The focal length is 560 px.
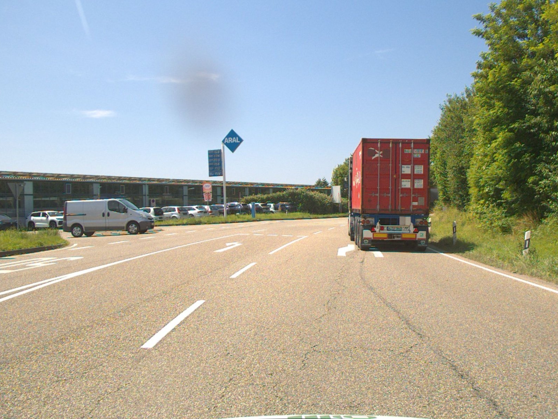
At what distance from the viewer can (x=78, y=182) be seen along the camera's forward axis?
59.3 metres

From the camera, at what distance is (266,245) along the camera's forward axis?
21.9 metres

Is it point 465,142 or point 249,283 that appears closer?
point 249,283

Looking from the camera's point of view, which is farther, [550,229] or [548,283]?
[550,229]

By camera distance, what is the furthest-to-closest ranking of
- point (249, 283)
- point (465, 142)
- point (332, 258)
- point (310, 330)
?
point (465, 142) > point (332, 258) > point (249, 283) > point (310, 330)

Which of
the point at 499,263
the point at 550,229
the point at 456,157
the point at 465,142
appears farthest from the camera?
the point at 456,157

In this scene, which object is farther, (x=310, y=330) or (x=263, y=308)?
(x=263, y=308)

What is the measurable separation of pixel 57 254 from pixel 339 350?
47.8 ft

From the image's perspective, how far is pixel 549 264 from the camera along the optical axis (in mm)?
13310

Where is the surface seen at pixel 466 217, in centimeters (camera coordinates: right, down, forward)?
(1142, 46, 3393)

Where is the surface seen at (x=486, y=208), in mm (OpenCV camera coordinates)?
(10162, -38, 27216)

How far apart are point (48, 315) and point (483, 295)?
23.4ft

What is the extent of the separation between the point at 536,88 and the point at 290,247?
10430 mm

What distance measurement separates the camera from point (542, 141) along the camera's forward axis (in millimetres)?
21427

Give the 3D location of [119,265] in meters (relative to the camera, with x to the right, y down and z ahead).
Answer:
(-3.96, 1.33, 14.21)

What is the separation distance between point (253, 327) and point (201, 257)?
9.83 meters

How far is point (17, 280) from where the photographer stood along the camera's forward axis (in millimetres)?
11295

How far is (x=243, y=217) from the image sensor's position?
5322cm

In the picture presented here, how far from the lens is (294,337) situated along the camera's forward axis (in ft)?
21.9

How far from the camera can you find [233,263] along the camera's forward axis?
1536 centimetres

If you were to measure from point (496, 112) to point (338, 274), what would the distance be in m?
12.6

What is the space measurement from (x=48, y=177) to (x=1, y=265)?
46.4 metres

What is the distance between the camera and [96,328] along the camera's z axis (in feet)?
23.4
